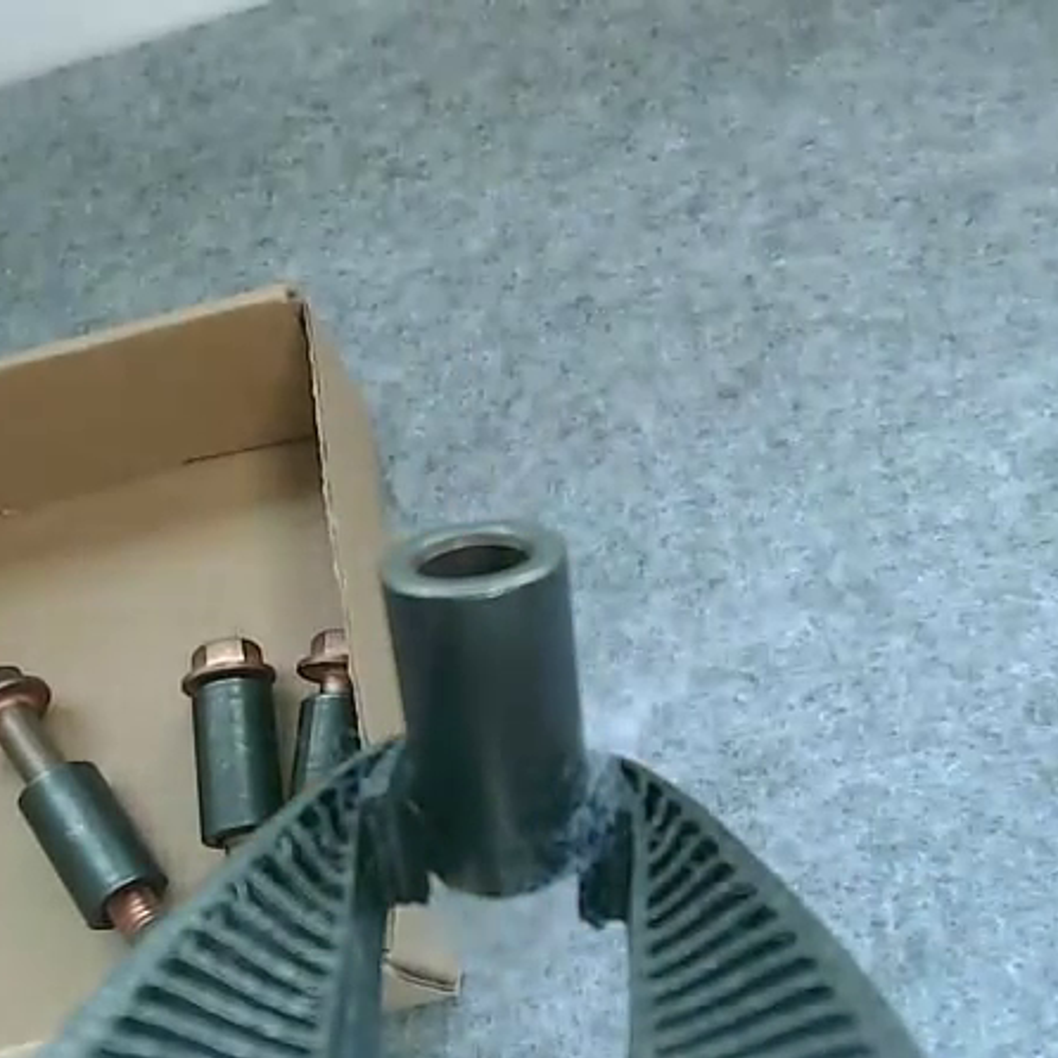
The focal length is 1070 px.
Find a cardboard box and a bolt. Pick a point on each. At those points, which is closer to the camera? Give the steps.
Cardboard box: pixel (72, 511), depth ≈ 27.8 cm
Bolt: pixel (326, 665), depth ≈ 23.2 cm
Depths: 23.2 < 27.8
Answer: bolt
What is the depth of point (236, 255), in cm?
30.9
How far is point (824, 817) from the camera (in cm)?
22.1
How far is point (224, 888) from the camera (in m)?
0.096
